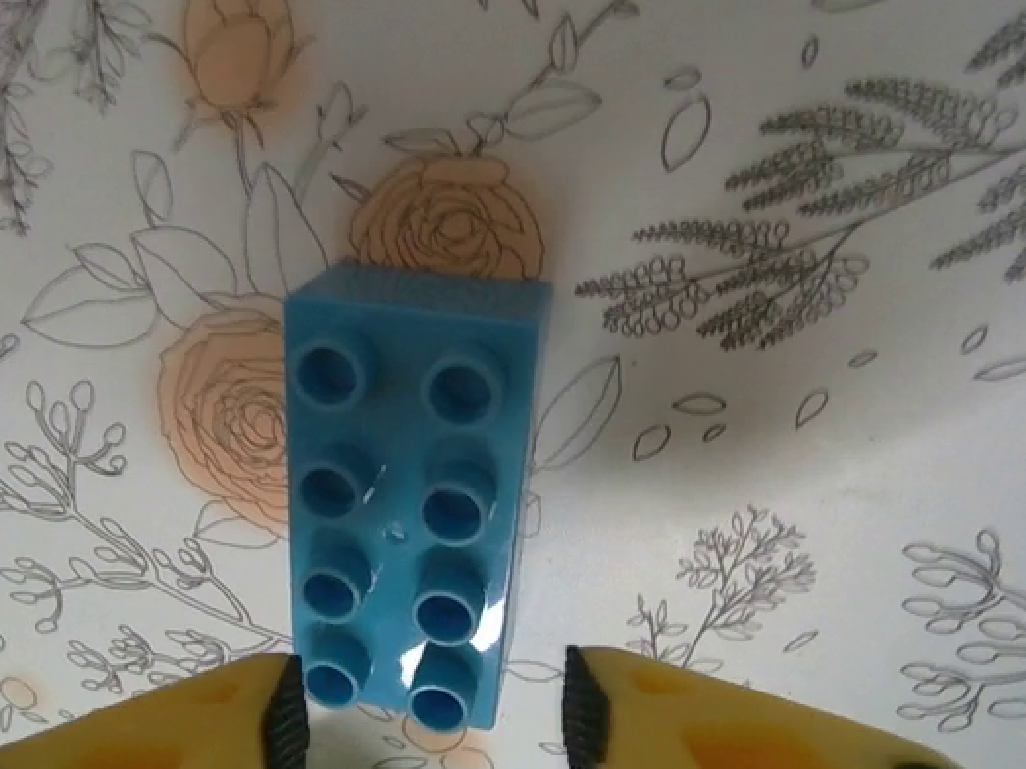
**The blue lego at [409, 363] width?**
roughly 3 cm

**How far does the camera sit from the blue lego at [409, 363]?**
I'd say 9 cm.

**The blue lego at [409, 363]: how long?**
I'd put the blue lego at [409, 363] at 6 cm.

